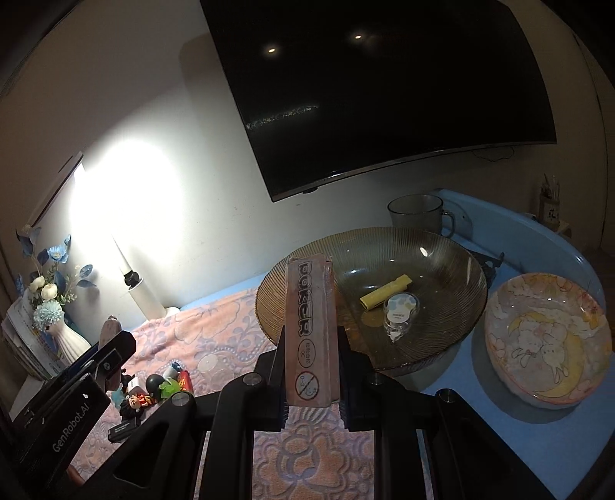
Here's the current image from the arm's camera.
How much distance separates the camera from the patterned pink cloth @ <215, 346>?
34.3 cm
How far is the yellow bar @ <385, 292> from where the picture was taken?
31.7 cm
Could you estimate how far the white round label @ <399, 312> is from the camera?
27.6 cm
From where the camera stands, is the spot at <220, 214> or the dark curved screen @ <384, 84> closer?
the dark curved screen @ <384, 84>
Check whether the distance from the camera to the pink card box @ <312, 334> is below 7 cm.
no
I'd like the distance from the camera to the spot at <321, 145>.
32.6 cm
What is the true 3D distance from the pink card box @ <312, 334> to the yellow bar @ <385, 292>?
25.2 cm
